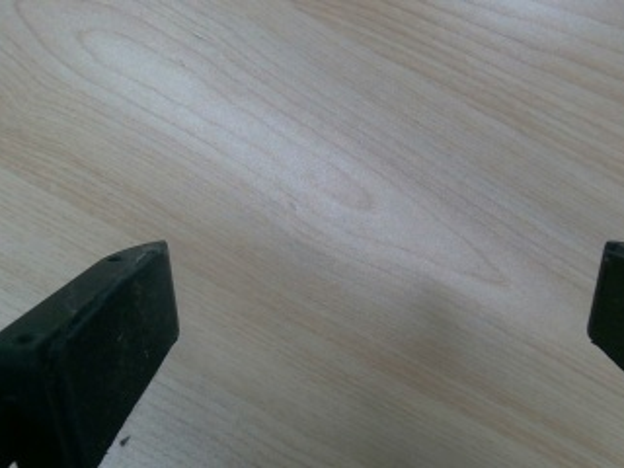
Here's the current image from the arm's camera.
The spot at column 494, row 447: more than 240 mm from the lens or not?
No
Camera distance of the spot at column 558, row 102, in millimeters?
140 mm
How far from the camera would you say the spot at column 445, row 342 is, in millimeters?
125 mm
Q: distance between the spot at column 445, row 342 and the spot at column 268, row 387, in millimeters?
54 mm
camera to the spot at column 268, row 387 distance pls
Use millimeters.
121 mm
